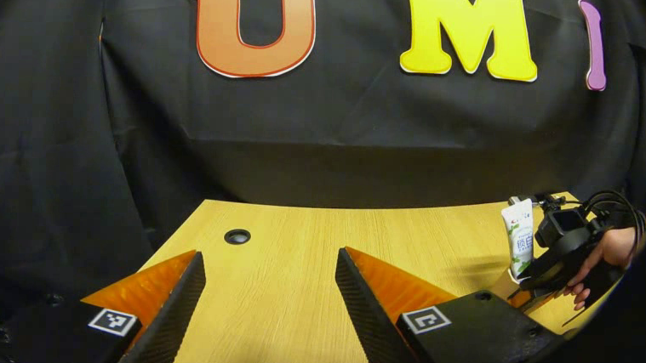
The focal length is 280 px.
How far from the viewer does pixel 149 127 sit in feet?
1.792

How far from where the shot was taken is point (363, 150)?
577 millimetres

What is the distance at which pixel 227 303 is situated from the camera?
36.1 cm

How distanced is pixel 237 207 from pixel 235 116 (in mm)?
250

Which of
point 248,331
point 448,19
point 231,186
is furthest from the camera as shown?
point 231,186

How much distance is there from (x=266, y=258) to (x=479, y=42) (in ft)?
2.192

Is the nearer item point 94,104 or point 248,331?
point 248,331

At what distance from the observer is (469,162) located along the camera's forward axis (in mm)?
587

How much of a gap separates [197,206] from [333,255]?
1.311ft

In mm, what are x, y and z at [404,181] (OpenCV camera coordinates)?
(191, 4, 617)

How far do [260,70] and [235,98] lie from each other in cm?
8.7

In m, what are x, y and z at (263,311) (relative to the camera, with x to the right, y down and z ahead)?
(-0.077, 0.223, 0.356)

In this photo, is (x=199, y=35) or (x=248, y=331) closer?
(x=248, y=331)

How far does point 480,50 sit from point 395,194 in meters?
0.426

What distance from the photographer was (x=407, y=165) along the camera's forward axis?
0.594m

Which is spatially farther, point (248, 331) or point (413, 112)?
point (413, 112)

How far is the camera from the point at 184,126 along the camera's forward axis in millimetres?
545

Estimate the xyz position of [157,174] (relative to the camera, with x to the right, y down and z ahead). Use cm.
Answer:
(-42.3, -0.8, 61.1)

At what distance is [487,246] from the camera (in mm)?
506

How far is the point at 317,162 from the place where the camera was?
1.948 feet

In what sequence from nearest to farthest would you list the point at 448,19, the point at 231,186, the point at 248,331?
the point at 248,331 → the point at 448,19 → the point at 231,186

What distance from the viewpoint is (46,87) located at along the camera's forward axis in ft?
1.062

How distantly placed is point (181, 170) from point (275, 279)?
40.0cm
